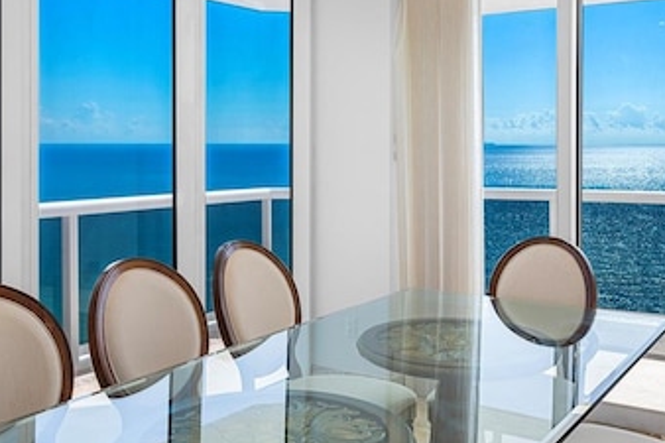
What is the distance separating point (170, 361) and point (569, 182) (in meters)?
2.22

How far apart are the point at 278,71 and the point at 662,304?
9.13 ft

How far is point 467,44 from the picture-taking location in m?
4.05

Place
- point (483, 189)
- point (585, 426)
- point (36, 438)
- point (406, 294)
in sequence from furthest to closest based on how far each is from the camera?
point (483, 189)
point (406, 294)
point (585, 426)
point (36, 438)

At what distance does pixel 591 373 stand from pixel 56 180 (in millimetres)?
2986

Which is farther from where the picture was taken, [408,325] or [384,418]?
[408,325]

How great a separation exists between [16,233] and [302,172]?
193cm

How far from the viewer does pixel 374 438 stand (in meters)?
1.70

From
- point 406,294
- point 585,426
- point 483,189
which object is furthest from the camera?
point 483,189

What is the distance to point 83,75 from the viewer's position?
433cm

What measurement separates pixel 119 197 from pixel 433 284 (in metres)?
1.78

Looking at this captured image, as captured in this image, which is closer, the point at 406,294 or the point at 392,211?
the point at 406,294

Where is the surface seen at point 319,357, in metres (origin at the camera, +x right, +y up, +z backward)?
(-0.04, -0.40, -2.39)

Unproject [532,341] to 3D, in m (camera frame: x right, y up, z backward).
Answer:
(0.64, -0.38, -2.54)

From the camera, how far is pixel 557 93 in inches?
152

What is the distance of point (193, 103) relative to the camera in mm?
3705

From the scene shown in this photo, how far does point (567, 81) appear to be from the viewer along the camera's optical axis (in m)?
3.84

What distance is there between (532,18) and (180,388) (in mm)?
3182

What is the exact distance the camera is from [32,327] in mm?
2128

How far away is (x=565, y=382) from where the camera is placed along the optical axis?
211cm

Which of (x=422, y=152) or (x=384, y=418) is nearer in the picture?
(x=384, y=418)

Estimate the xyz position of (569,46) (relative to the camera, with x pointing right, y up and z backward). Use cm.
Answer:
(118, 87, -383)

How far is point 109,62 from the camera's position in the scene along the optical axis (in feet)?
14.6
